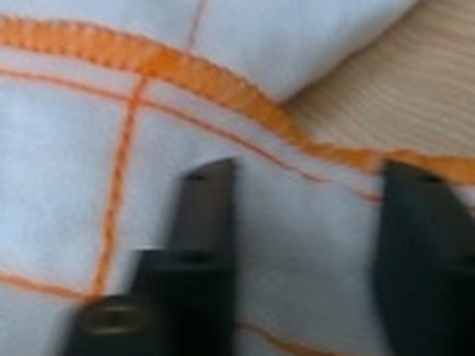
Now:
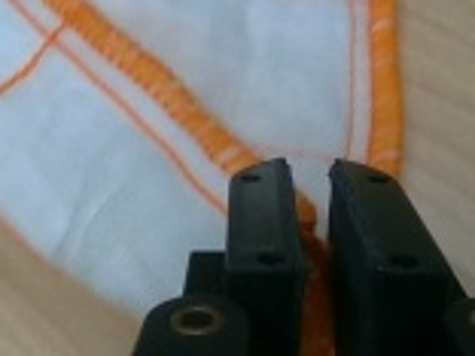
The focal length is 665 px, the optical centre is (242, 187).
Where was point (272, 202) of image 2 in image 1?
on the gripper
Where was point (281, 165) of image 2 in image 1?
on the gripper
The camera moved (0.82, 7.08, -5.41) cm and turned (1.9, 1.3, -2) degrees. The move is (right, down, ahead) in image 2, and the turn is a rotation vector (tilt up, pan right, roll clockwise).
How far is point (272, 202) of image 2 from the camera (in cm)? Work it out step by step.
Match in image 1: it moves with the camera, so can't triangulate
Estimated depth ≈ 9.1 cm
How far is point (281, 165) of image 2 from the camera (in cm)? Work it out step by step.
Match in image 1: it moves with the camera, so can't triangulate
Estimated depth ≈ 10.4 cm
